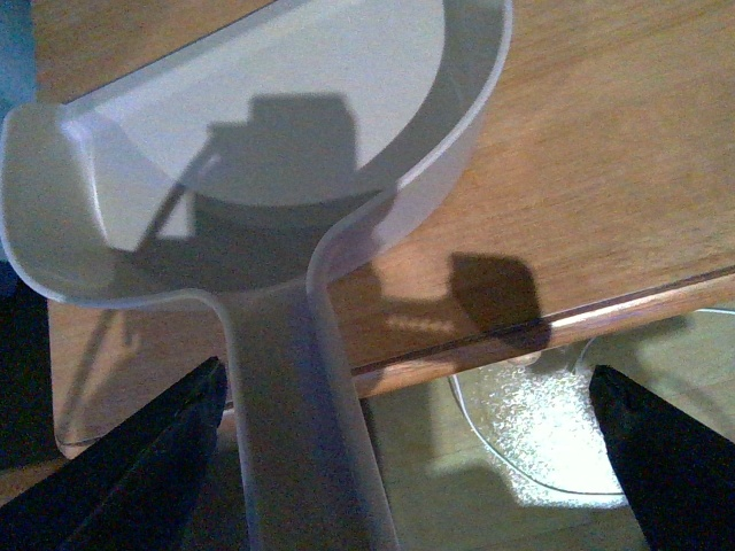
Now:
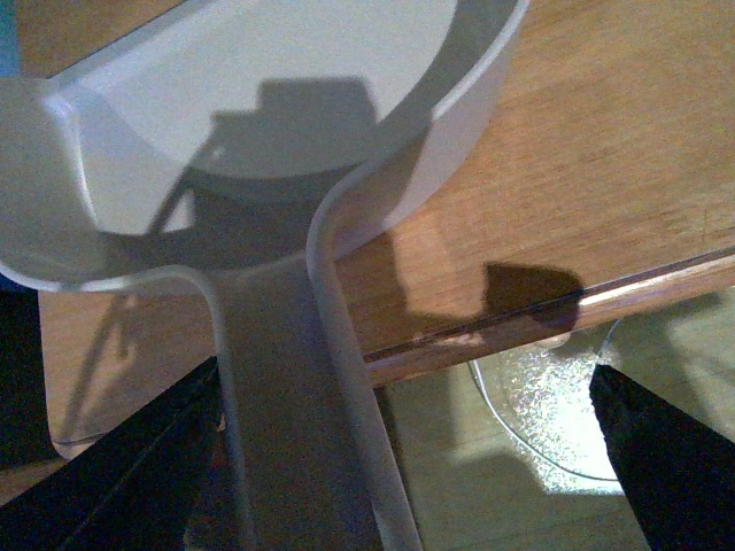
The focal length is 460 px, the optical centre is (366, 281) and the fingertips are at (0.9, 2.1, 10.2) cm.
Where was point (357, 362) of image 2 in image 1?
[347, 378]
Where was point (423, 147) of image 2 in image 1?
[404, 196]
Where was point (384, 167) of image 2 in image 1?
[373, 212]
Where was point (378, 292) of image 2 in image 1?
[365, 313]
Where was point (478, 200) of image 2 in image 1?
[454, 234]
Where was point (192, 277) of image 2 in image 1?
[207, 300]
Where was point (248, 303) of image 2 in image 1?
[255, 324]
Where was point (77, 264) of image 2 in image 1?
[89, 279]
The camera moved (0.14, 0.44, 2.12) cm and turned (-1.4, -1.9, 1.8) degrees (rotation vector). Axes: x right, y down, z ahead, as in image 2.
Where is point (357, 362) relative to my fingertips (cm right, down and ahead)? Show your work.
In image 1: (347, 378)
Lens distortion: small
Without the rotation = (347, 378) rotated by (1.4, 1.9, -1.8) degrees = (365, 367)
Disparity in x = 365 - 357 = 8 px, too small to triangulate
Depth by eye: about 9.1 cm
Right of the camera = (x - centre x) * depth / focal length = (357 - 366) * 9.1 / 460 = -0.2 cm
Down from the camera = (y - centre y) * depth / focal length = (362 - 281) * 9.1 / 460 = 1.6 cm
Offset = (right, down, depth) - fingertips = (-0.2, 1.6, 9.1) - (0.9, 2.1, 10.2) = (-1.1, -0.5, -1.1) cm
Between the fingers? yes
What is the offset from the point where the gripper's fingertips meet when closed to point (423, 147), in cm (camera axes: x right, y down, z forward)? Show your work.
In image 1: (404, 196)
Lens distortion: small
Without the rotation = (404, 196) rotated by (1.4, 1.9, -1.8) degrees = (417, 183)
Disparity in y = 183 - 147 = 36 px
Pixels from centre = 183 - 281 = -98 px
Depth = (focal length * move down - pixels from centre * move ahead) / disparity = (460 * 0.44 - (-98) * 2.12) / 36 = (202.4 - (-207.76)) / 36 = 410.16 / 36 = 11.4 cm
Right of the camera = (x - centre x) * depth / focal length = (423 - 366) * 11.4 / 460 = 1.4 cm
Down from the camera = (y - centre y) * depth / focal length = (147 - 281) * 11.4 / 460 = -3.3 cm
Offset = (right, down, depth) - fingertips = (1.4, -3.3, 11.4) - (0.9, 2.1, 10.2) = (0.5, -5.4, 1.2) cm
Between the fingers? no
